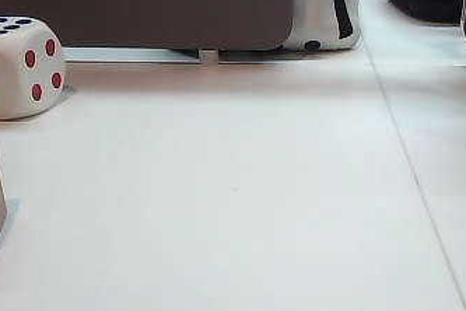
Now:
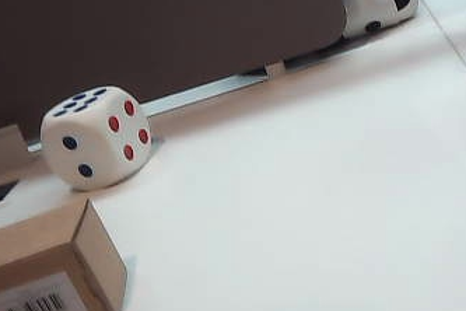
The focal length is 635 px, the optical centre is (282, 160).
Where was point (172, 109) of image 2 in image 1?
[92, 62]
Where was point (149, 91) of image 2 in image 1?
[72, 37]
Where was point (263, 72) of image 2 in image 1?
[196, 54]
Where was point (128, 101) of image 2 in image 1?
[50, 40]
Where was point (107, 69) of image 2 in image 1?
[35, 0]
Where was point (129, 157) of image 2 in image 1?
[36, 97]
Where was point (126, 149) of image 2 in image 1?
[35, 88]
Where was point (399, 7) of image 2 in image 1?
[341, 36]
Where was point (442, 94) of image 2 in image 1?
[363, 129]
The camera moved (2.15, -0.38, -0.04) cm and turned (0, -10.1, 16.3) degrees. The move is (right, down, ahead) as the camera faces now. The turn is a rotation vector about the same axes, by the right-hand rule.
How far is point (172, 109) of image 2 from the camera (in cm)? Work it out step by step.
In image 1: (92, 62)
Lens distortion: small
With the camera's turn undone = (92, 62) rotated by (0, 10.1, -16.3) degrees = (189, 105)
Disparity in x = 189 − 172 = 17 px
Pixels from centre = 189 − 282 = -93 px
Depth = (focal length × move right − pixels from centre × move ahead) / disparity = (635 × 2.15 − (-93) × (-0.04)) / 17 = (1365.25 − 3.72) / 17 = 1361.53 / 17 = 80.1 cm
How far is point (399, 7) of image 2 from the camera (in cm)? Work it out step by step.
In image 1: (341, 36)
Lens distortion: small
With the camera's turn undone = (341, 36) rotated by (0, 10.1, -16.3) degrees = (417, 5)
Disparity in x = 417 − 399 = 18 px
Pixels from centre = 417 − 282 = 135 px
Depth = (focal length × move right − pixels from centre × move ahead) / disparity = (635 × 2.15 − 135 × (-0.04)) / 18 = (1365.25 − (-5.4)) / 18 = 1370.65 / 18 = 76.1 cm
